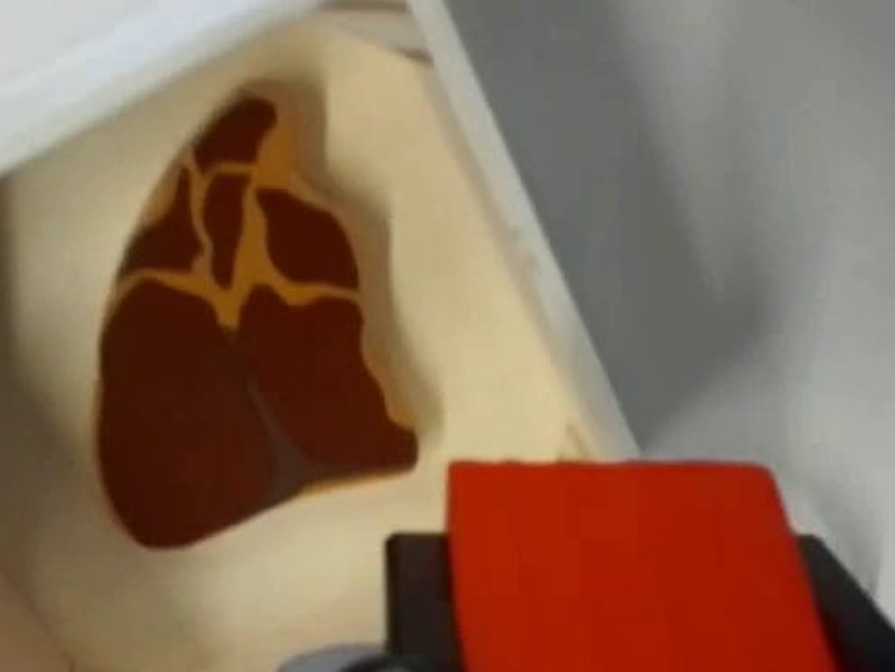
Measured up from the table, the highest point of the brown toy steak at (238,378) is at 1.5 cm.
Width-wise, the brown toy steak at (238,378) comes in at 5.2 cm.
